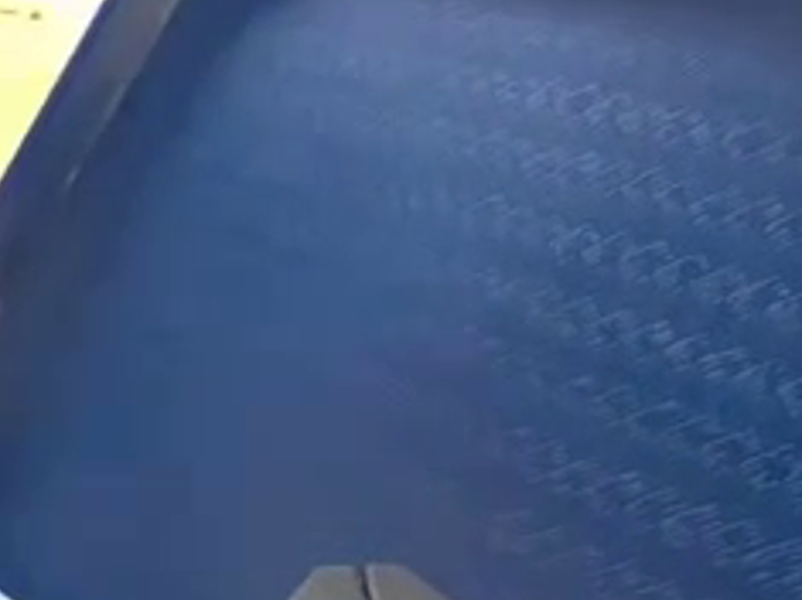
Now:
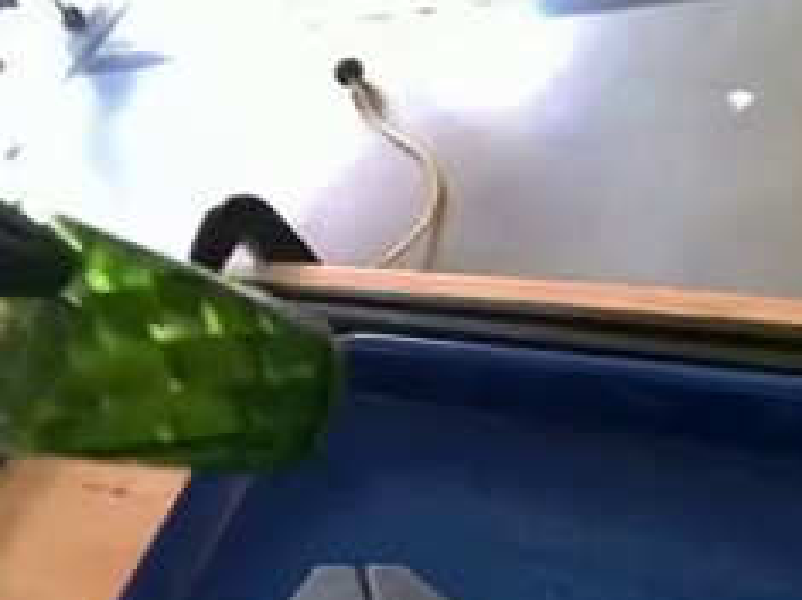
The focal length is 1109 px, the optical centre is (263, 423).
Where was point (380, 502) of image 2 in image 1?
[320, 10]
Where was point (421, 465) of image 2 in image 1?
out of view
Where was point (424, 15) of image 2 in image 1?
out of view
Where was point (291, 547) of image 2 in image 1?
[221, 63]
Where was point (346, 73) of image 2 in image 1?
out of view
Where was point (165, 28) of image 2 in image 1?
out of view
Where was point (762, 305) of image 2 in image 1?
out of view
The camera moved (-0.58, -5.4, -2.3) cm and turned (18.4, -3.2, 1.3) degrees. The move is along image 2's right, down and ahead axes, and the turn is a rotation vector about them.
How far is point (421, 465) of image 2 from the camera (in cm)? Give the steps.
Same point in image 1: out of view, so can't triangulate
Depth ≈ 49.2 cm
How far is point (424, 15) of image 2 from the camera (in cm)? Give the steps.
Same point in image 1: out of view, so can't triangulate
Depth ≈ 245.1 cm
